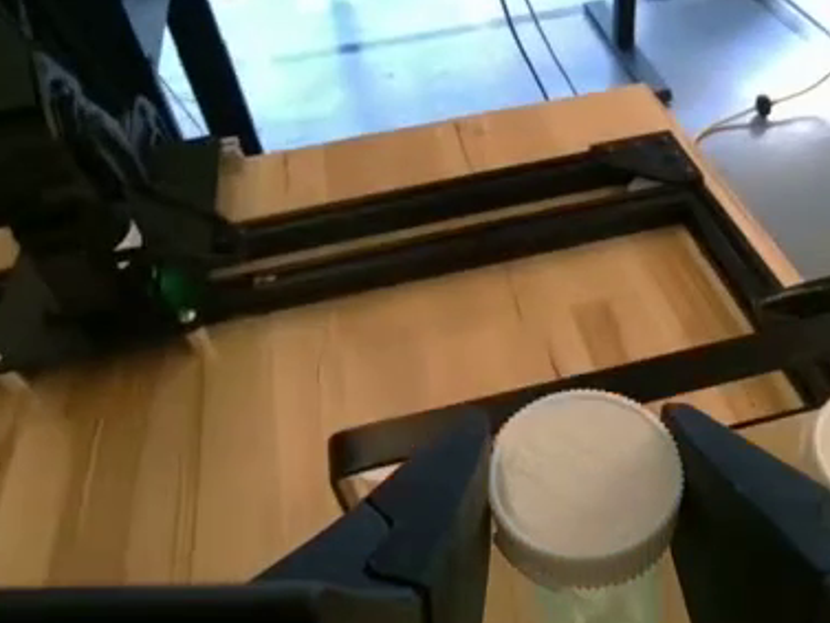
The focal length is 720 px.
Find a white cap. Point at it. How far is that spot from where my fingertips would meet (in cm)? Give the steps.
Where the fingertips would meet: pixel (584, 434), depth ≈ 10.9 cm
White cap: pixel (584, 463), depth ≈ 9.2 cm
Forward = object depth − fingertip depth = 9.2 − 10.9 = -1.7 cm
Right of the fingertips ≈ -0.2 cm
Down from the fingertips ≈ 0.1 cm
Straight-line distance = √(forward² + right² + down²) = √((-1.7)² + (-0.2)² + 0.1²) = 1.7 cm
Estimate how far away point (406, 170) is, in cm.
54.0
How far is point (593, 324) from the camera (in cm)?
41.8
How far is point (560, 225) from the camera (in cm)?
46.4
